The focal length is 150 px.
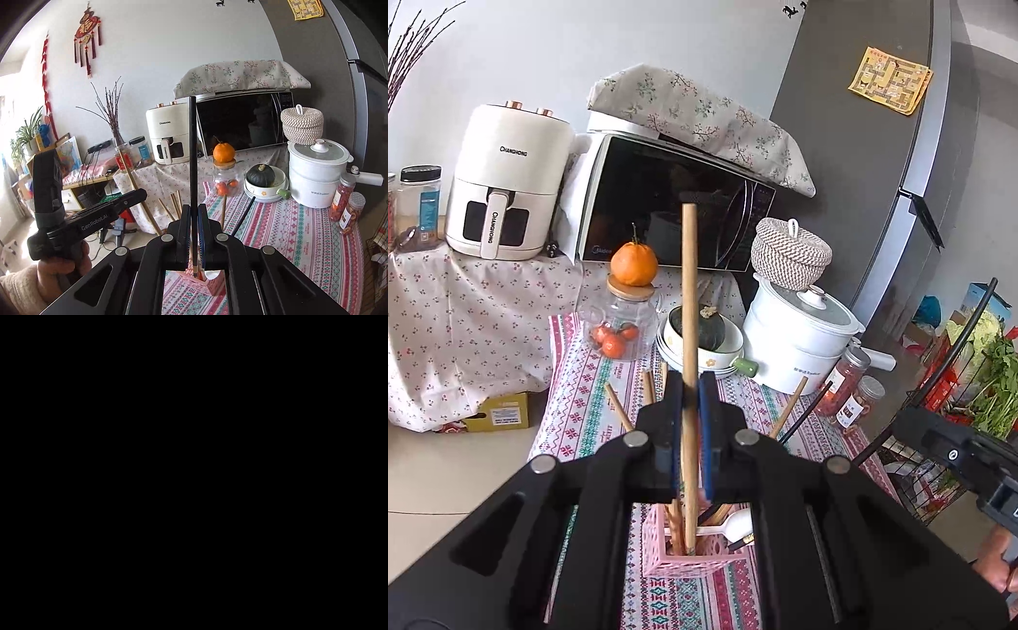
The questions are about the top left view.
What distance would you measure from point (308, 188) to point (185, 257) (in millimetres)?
444

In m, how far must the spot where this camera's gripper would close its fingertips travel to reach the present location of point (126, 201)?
0.10

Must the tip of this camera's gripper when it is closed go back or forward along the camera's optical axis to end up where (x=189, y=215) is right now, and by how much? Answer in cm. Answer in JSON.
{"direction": "back", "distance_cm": 2.3}

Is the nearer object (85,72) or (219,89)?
(219,89)

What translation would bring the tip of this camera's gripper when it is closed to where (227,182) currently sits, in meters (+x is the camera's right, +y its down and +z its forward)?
(0.128, 0.010, 0.464)

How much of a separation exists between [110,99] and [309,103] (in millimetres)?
1154

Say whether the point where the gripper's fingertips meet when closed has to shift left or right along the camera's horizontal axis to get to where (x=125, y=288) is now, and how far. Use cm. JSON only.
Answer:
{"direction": "left", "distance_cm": 3.4}

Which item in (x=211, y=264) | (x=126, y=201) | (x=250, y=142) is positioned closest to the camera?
(x=211, y=264)

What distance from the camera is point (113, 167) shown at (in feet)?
2.79

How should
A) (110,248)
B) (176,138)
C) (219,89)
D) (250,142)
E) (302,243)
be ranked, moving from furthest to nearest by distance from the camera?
(110,248) → (176,138) → (250,142) → (219,89) → (302,243)

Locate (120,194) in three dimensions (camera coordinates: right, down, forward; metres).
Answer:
(-0.471, 0.153, 0.859)

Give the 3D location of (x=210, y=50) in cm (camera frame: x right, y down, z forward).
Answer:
(9.3, -72.6, 69.0)

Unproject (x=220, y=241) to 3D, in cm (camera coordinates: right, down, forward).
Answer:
(1.4, 3.9, 7.5)

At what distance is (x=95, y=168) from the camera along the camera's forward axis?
83.7 cm

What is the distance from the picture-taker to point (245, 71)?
1.516 ft

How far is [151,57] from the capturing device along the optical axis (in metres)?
0.71

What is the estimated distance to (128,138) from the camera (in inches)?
36.97

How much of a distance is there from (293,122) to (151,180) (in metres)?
0.68

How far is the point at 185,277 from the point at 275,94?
0.69m

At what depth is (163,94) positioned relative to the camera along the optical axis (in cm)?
82.0

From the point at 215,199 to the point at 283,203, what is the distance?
0.26 m

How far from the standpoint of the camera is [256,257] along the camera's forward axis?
0.07m

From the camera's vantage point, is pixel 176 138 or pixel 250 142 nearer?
pixel 250 142

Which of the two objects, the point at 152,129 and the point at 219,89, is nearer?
the point at 219,89

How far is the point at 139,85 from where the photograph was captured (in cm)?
79.1

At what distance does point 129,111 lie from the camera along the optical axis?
0.86 m

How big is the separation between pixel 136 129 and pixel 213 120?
57.5cm
